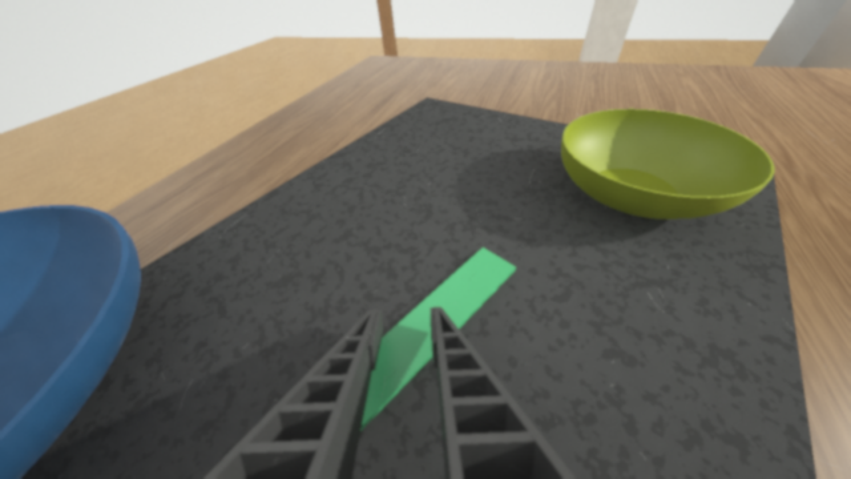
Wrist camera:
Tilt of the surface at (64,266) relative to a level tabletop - 36 deg
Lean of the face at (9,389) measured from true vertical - 90 deg
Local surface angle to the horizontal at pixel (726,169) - 55 deg
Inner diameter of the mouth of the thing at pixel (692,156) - 12 cm
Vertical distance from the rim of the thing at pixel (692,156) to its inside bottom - 4 cm
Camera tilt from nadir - 45 deg
